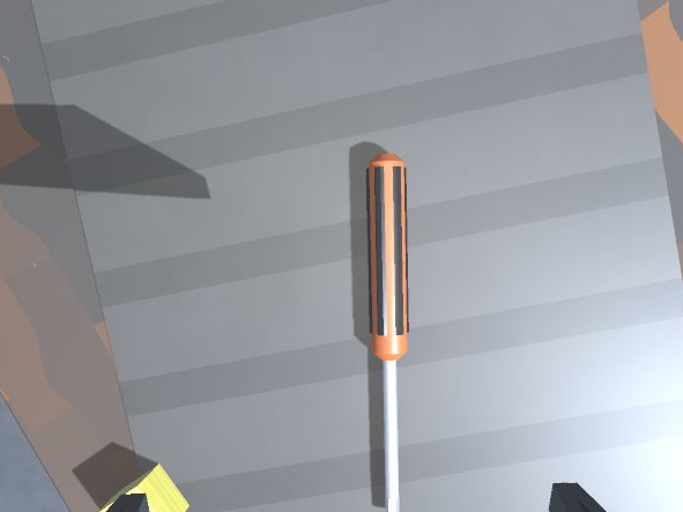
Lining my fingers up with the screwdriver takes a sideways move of 1.6cm right.
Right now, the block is 14.9cm from the gripper tips.
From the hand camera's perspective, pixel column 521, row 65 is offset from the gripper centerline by 6.0cm up.
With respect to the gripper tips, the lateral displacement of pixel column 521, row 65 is 6.6cm right.
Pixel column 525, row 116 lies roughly 16.6cm from the fingertips.
